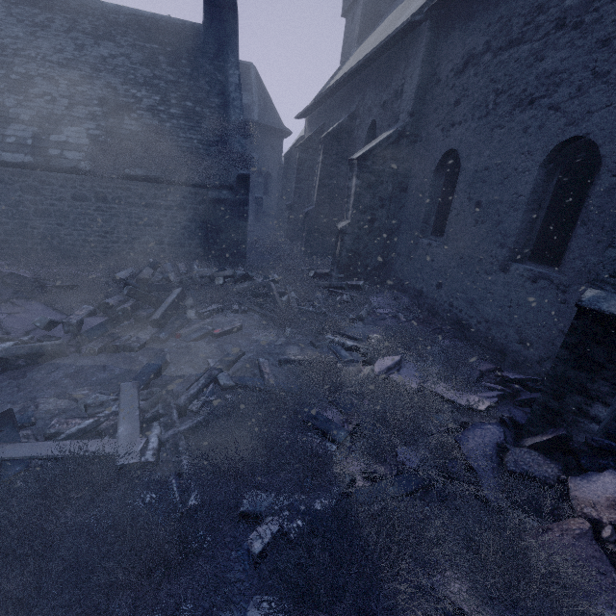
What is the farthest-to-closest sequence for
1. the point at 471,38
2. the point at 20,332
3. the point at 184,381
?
1. the point at 471,38
2. the point at 20,332
3. the point at 184,381

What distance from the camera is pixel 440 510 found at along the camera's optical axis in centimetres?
294

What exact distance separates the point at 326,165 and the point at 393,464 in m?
11.5

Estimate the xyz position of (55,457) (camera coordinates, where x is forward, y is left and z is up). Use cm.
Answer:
(310, 254, -151)

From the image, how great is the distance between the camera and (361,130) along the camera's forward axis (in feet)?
36.3

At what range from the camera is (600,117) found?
4.24 metres

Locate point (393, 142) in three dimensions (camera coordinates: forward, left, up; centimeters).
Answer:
(831, -230, 445)

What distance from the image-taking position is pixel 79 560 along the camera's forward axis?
7.50 feet

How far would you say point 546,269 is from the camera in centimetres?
514

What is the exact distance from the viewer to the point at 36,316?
575 cm

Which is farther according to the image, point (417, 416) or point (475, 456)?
point (417, 416)

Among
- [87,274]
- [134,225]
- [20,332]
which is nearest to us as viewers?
[20,332]

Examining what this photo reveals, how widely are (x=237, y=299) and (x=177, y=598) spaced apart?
5995 millimetres

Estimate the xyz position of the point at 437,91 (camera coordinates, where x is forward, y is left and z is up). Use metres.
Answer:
(7.59, -3.19, 5.32)

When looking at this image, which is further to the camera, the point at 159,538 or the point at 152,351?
the point at 152,351

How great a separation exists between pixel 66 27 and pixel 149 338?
13.4 metres

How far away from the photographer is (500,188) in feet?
18.9

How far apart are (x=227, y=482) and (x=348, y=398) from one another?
78.4 inches

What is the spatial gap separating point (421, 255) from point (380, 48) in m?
6.32

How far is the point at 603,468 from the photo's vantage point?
318cm

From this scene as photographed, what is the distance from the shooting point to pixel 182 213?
32.7 ft

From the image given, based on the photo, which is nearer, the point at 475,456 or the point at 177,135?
the point at 475,456

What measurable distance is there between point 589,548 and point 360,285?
703cm
